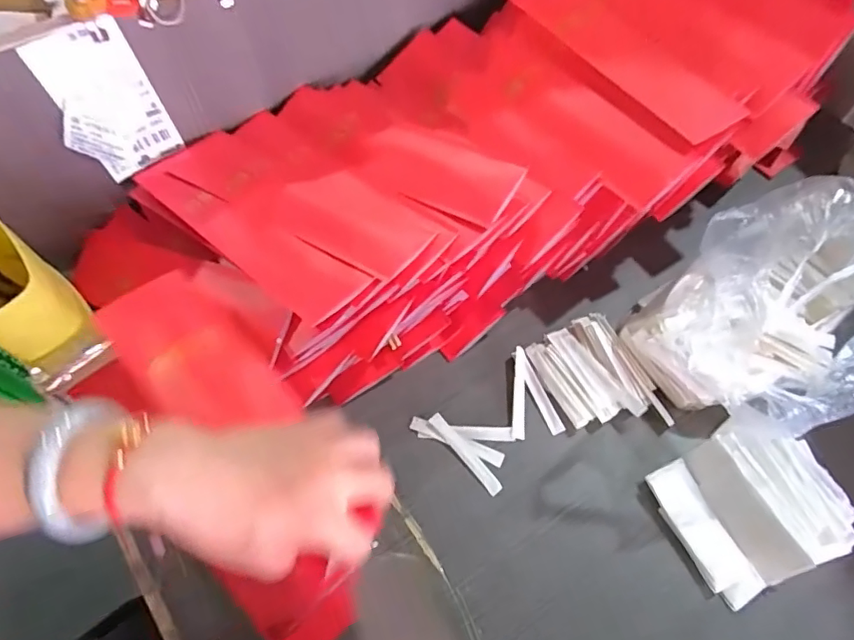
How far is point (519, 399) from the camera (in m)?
0.500
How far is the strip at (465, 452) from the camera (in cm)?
48.4
